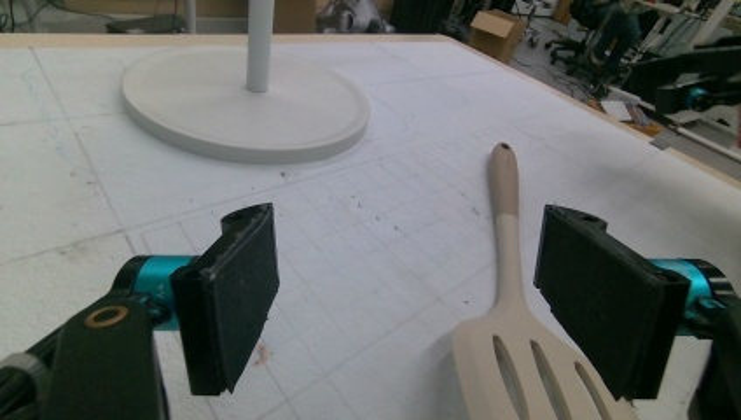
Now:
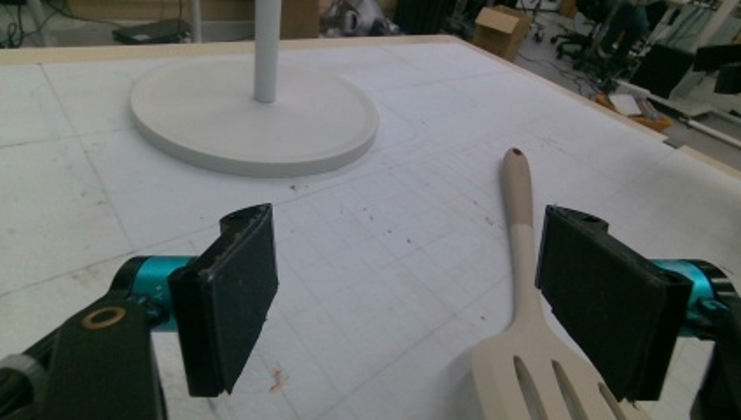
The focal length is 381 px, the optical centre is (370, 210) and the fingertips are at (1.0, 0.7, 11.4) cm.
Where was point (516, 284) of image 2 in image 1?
[499, 271]
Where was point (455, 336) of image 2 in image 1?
[438, 318]
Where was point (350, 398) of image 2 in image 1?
[333, 373]
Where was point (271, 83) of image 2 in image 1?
[264, 74]
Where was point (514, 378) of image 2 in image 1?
[493, 357]
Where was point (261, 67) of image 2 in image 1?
[254, 58]
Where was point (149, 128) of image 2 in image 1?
[141, 113]
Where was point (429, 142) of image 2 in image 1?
[419, 135]
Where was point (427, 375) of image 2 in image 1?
[409, 354]
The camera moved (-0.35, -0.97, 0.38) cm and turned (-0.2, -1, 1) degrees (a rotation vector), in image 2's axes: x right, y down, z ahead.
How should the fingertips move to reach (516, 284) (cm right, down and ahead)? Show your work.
Match in image 1: (499, 271)
Lens distortion: small
Without the rotation = (499, 271) rotated by (0.2, 1, -1) degrees = (507, 268)
Shift in y = 268 - 284 = -16 px
Pixels from centre = 268 - 210 = 58 px
Depth = (focal length * move down - pixels from centre * move ahead) / shift = (381 * (-0.97) - 58 * 0.38) / (-16) = (-369.57 - 22.04) / (-16) = -391.61 / (-16) = 24.5 cm
Right of the camera = (x - centre x) * depth / focal length = (516 - 370) * 24.5 / 381 = 9.4 cm
Down from the camera = (y - centre y) * depth / focal length = (284 - 210) * 24.5 / 381 = 4.8 cm
Offset = (right, down, depth) - fingertips = (9.4, 4.8, 24.5) - (1.0, 0.7, 11.4) = (8.4, 4.1, 13.1) cm
Between the fingers? no
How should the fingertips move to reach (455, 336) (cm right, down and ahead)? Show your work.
Match in image 1: (438, 318)
Lens distortion: small
Without the rotation = (438, 318) rotated by (0.2, 1, -1) degrees = (447, 316)
Shift in y = 316 - 336 = -20 px
Pixels from centre = 316 - 210 = 106 px
Depth = (focal length * move down - pixels from centre * move ahead) / shift = (381 * (-0.97) - 106 * 0.38) / (-20) = (-369.57 - 40.28) / (-20) = -409.85 / (-20) = 20.5 cm
Right of the camera = (x - centre x) * depth / focal length = (455 - 370) * 20.5 / 381 = 4.6 cm
Down from the camera = (y - centre y) * depth / focal length = (336 - 210) * 20.5 / 381 = 6.8 cm
Offset = (right, down, depth) - fingertips = (4.6, 6.8, 20.5) - (1.0, 0.7, 11.4) = (3.6, 6.1, 9.1) cm
Between the fingers? no
